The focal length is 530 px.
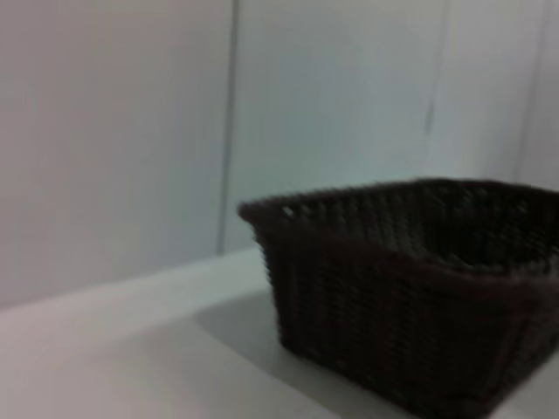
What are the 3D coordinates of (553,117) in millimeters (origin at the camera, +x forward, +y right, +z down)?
(1043, 542, -184)

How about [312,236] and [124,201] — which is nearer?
[312,236]

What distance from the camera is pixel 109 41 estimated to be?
0.436 metres

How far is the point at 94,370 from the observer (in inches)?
14.85

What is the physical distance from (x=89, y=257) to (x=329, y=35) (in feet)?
1.139

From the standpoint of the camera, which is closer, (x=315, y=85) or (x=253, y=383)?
(x=253, y=383)

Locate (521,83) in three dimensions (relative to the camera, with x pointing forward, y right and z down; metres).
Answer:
(0.915, 0.422, -0.219)

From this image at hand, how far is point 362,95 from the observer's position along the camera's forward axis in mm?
659

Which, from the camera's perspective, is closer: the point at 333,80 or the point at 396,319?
the point at 396,319

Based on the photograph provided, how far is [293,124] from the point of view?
1.962ft

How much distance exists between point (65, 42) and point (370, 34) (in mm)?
363

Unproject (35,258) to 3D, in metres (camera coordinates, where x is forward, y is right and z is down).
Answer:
(0.450, -0.200, 0.040)

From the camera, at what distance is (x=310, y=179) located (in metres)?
0.644

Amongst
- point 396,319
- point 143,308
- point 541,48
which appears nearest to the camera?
point 396,319

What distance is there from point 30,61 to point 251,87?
216 mm

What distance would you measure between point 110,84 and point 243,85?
0.459 feet

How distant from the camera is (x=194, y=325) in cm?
45.0

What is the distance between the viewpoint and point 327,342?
0.385 m

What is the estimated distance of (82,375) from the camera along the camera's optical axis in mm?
370

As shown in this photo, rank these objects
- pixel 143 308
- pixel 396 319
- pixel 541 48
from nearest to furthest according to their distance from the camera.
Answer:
pixel 396 319 → pixel 143 308 → pixel 541 48

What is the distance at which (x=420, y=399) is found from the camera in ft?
1.165

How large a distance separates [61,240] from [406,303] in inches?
11.70

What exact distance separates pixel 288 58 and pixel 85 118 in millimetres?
228
